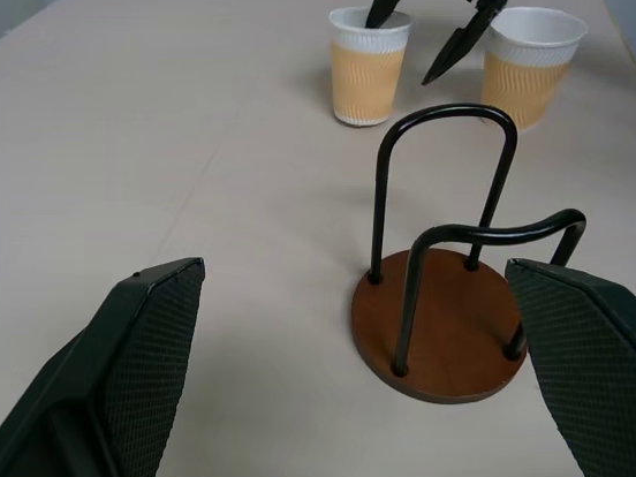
How long is the cup at pixel (365,54) from one end to the other?
Options: 8 cm | 12 cm

8 cm

is the cup at pixel (365,54) thinner than 14 cm across
Options: Yes | No

Yes

Please report the distance between the lens and the cup at pixel (365,54).
Options: 78 cm | 36 cm

36 cm

